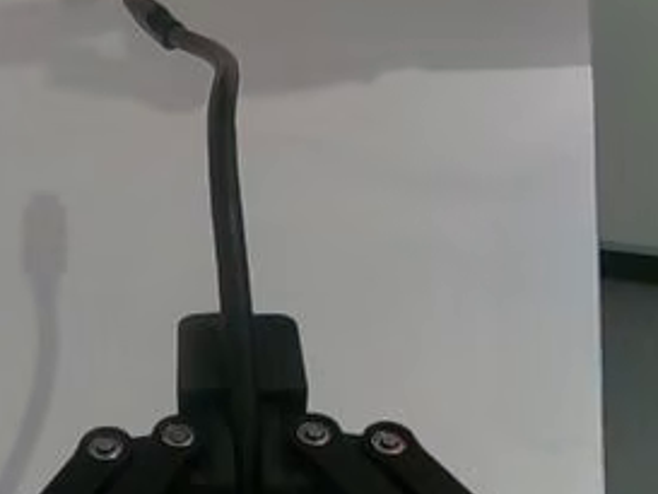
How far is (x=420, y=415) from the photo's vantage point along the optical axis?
27.6 cm

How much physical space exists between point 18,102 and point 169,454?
25.8 centimetres

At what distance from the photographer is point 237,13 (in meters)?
0.40

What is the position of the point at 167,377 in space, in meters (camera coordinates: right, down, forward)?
(-0.049, 0.039, 0.283)

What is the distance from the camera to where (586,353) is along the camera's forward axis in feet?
0.97

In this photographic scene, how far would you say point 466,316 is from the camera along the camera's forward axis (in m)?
0.30

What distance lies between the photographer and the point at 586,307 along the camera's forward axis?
0.31m

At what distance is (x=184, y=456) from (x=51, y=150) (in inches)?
9.14

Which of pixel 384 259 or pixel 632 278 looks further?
pixel 632 278

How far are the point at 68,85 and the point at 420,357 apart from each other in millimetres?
182

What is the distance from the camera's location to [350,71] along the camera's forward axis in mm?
375

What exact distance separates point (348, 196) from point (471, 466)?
10.7cm

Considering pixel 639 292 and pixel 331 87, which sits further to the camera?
pixel 639 292

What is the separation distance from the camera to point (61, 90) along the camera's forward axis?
36.9cm

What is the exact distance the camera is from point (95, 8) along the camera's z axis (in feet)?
1.32

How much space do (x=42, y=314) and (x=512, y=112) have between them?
0.19 metres

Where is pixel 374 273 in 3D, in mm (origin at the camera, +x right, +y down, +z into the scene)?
(14, 9, 312)

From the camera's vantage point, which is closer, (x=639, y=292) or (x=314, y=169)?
(x=314, y=169)

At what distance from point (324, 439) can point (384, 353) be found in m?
0.15

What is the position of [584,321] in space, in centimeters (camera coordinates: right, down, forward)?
(7.8, 2.3, 30.4)

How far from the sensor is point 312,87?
368mm
